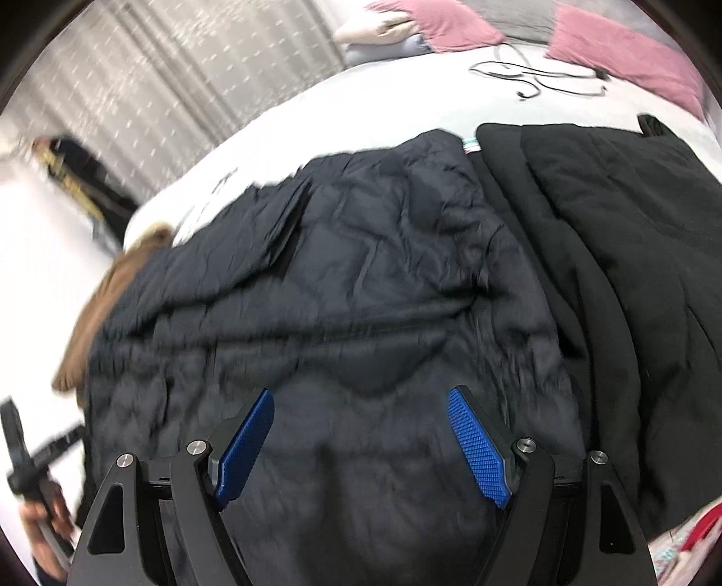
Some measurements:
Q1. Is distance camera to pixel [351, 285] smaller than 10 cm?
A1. No

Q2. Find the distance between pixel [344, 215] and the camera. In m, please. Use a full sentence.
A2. From where the picture was taken, pixel [344, 215] is about 0.256 m away.

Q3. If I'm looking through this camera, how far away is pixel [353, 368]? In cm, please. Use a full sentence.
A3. Measured from the camera, pixel [353, 368] is 17.1 cm away.

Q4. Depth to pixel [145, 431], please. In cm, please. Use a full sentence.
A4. Pixel [145, 431] is at a depth of 20.6 cm.

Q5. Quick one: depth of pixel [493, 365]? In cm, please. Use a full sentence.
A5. Looking through the camera, pixel [493, 365] is about 13.1 cm away.

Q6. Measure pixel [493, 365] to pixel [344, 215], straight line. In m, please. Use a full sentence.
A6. The direct distance between pixel [493, 365] and pixel [344, 215] works out to 0.197 m.

